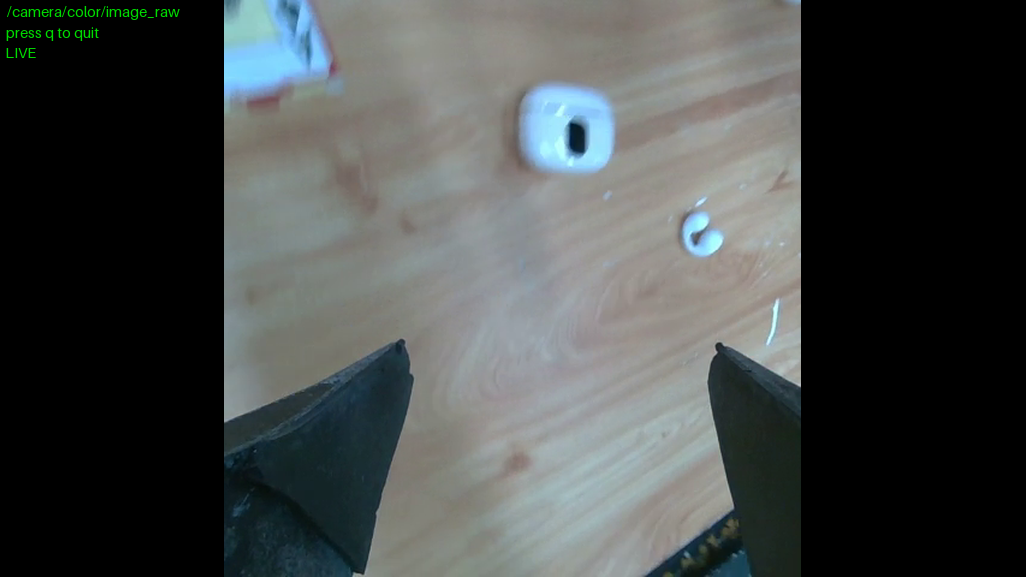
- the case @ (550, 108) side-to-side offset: Left 6 mm
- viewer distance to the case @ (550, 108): 265 mm
